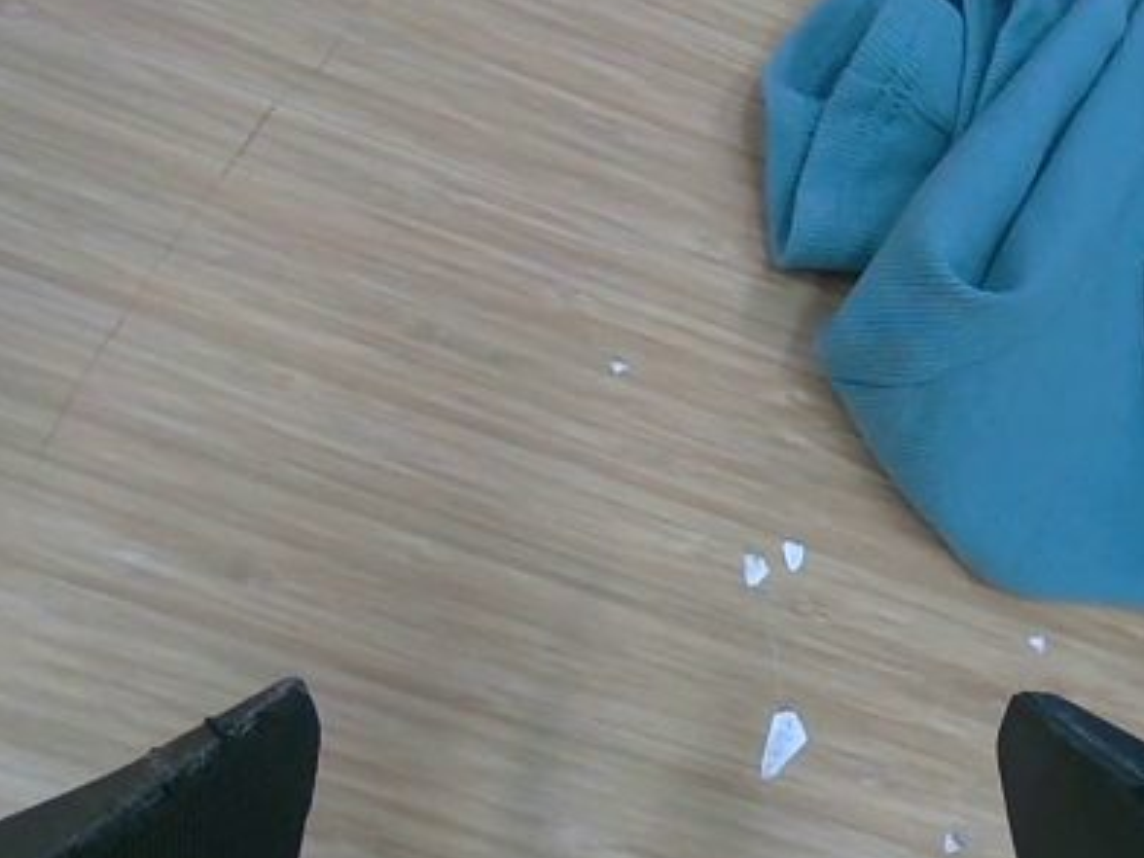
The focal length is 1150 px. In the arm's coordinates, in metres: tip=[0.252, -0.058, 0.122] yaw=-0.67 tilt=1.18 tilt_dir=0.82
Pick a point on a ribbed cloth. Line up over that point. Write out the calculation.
Ribbed cloth: pixel (1095, 191)
Going straight down, the gripper lands at: (572, 807)
Error right in the image ~ 0.113 m
Error up in the image ~ 0.141 m
Image right, in the arm's axes = (cos(yaw), sin(yaw)) = (cos(-0.67), sin(-0.67)) = (0.784, -0.621)
Image up, in the arm's axes = (-sin(yaw), cos(yaw)) = (0.621, 0.784)
Move = error right * image right + error up * image up = 0.113 * (0.784, -0.621) + 0.141 * (0.621, 0.784) = (0.176, 0.040) m
Goal = tip + move = (0.252, -0.058) + (0.176, 0.040) = (0.428, -0.018) m
Length of the move = sqrt(0.176**2 + 0.040**2) = 0.180 m
Lined up before moving (within 0.02 m)? 0.180 >= 0.02, so no
